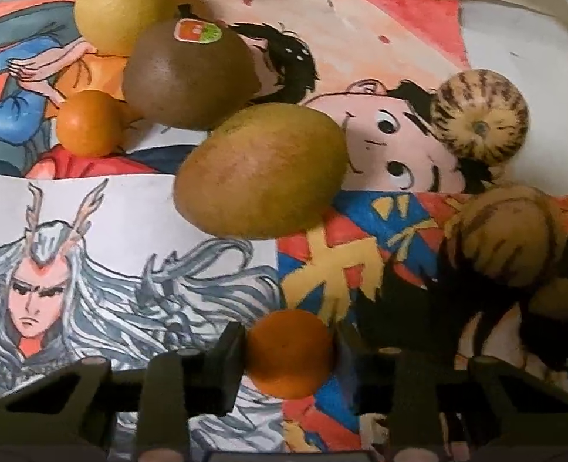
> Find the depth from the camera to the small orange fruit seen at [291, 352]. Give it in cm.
Close to 14.0 cm.
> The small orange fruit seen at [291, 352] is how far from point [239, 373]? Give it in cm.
roughly 2.0 cm
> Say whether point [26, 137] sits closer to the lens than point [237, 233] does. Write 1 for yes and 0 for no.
0
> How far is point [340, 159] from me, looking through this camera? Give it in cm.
Looks like 17.0 cm.
